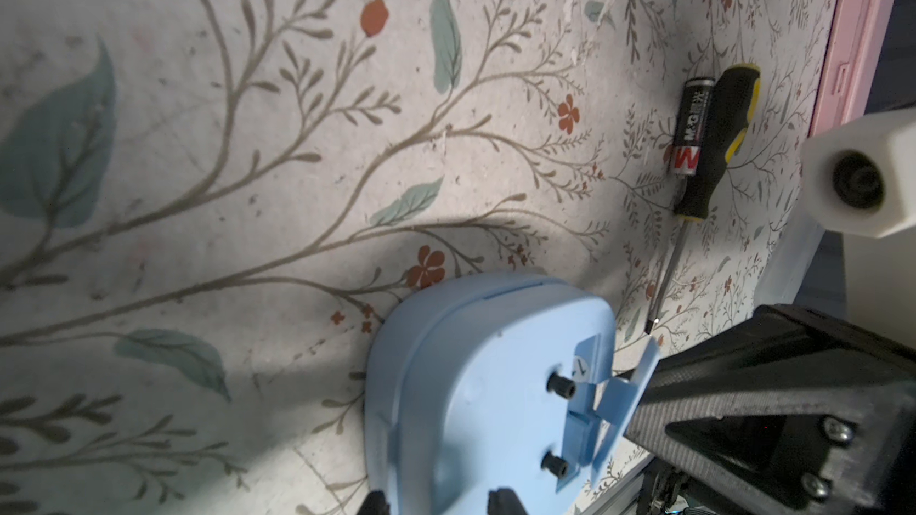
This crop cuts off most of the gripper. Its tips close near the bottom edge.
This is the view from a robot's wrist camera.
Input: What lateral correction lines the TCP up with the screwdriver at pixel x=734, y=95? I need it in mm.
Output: 165 right
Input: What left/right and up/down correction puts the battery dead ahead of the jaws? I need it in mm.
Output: 140 right, 85 up
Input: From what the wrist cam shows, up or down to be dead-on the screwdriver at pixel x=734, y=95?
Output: up
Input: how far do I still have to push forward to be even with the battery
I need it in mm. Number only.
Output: 159
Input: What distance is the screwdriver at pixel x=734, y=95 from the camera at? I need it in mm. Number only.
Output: 203
